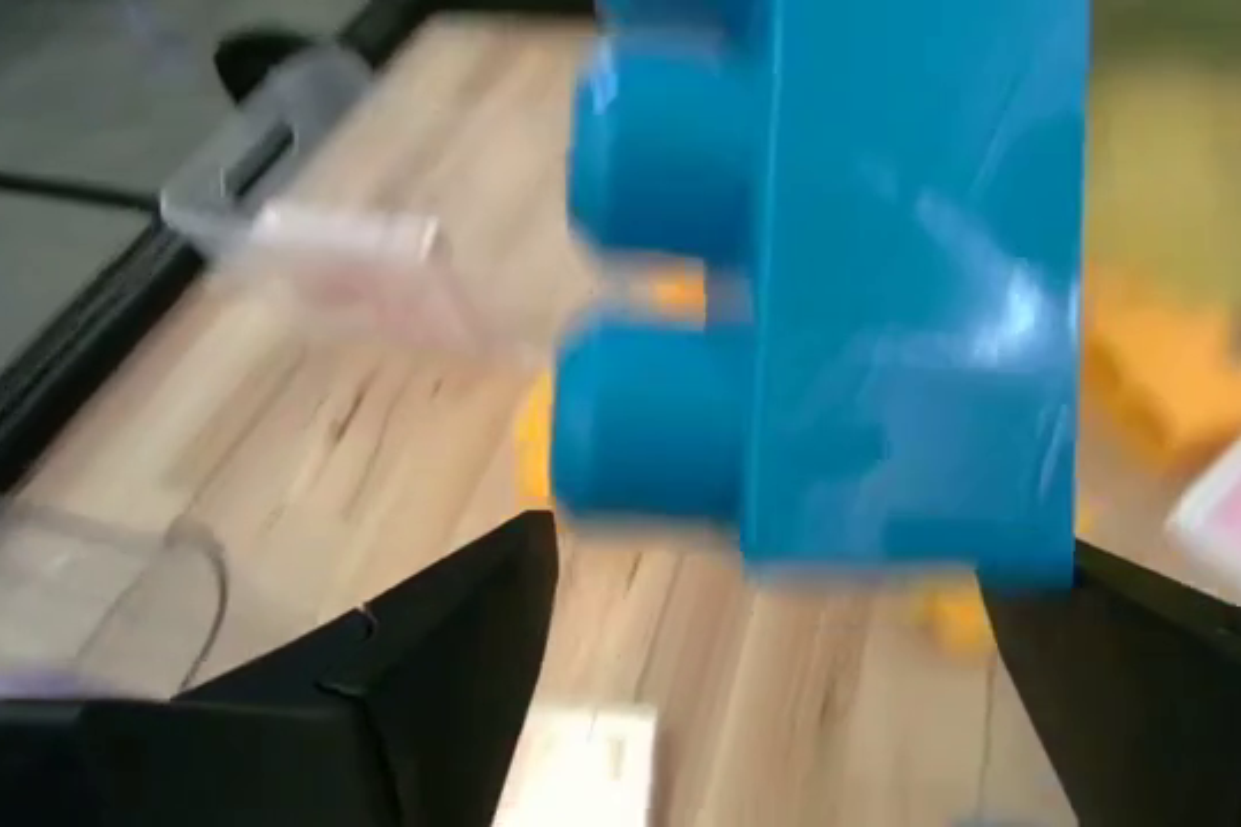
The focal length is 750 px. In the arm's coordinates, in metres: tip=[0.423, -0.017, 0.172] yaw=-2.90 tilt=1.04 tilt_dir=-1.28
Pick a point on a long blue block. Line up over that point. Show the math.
Long blue block: at (828, 145)
Spot straight below the gripper: (776, 550)
Gap right in the image ≈ 0.009 m
Gap up in the image ≈ 0.024 m
Image right, in the arm's axes = (cos(yaw), sin(yaw)) = (cos(-2.90), sin(-2.90)) = (-0.971, -0.239)
Image up, in the arm's axes = (-sin(yaw), cos(yaw)) = (0.239, -0.971)
Move = gap right * image right + gap up * image up = 0.009 * (-0.971, -0.239) + 0.024 * (0.239, -0.971) = (-0.003, -0.025) m
New position = tip + move = (0.423, -0.017) + (-0.003, -0.025) = (0.420, -0.042) m
Distance to move = sqrt((-0.003)^2 + (-0.025)^2) = 0.025 m
Lined up before moving (within 0.02 m)? 0.025 >= 0.02, so no
